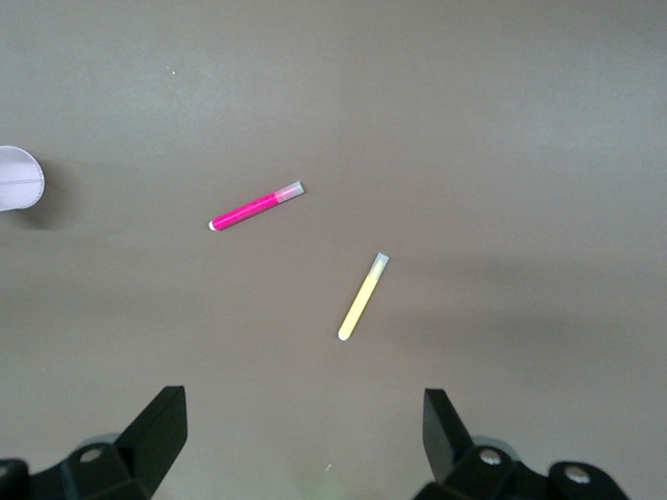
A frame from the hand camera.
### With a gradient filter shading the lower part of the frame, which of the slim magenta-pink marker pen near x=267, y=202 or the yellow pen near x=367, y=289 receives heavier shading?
the yellow pen

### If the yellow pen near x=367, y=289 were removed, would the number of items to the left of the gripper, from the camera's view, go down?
no

